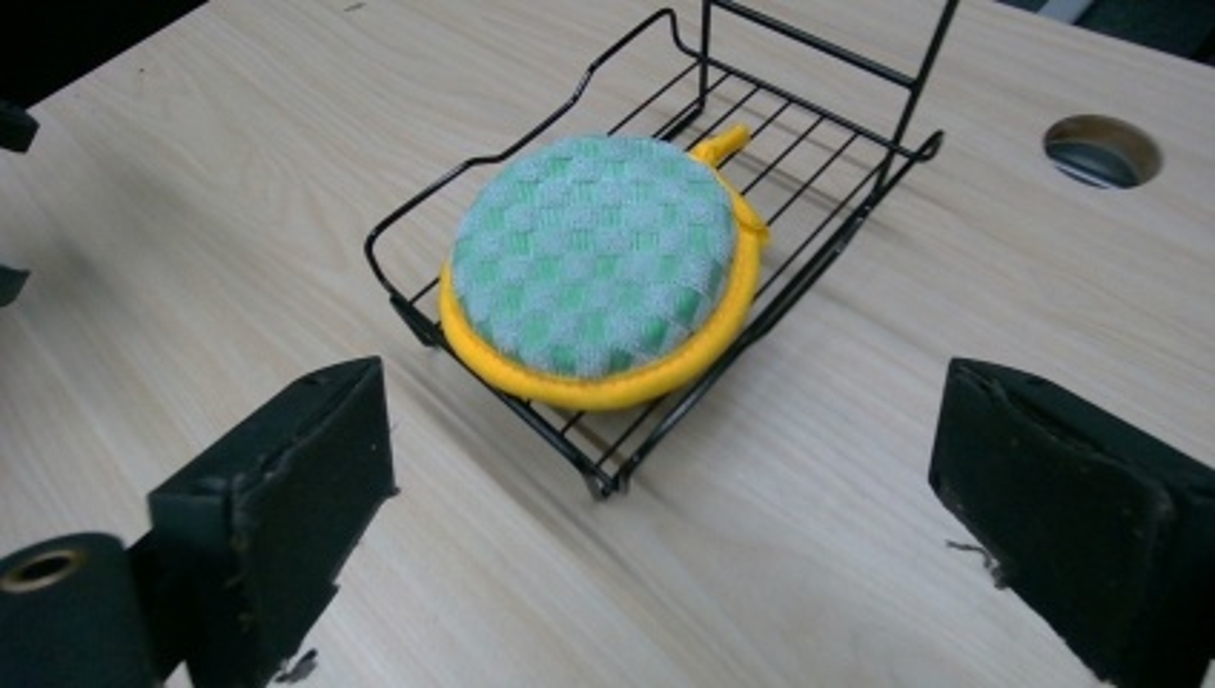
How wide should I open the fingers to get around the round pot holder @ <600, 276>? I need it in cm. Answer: 11.7 cm
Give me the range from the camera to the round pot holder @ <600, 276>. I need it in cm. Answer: 21.4 cm
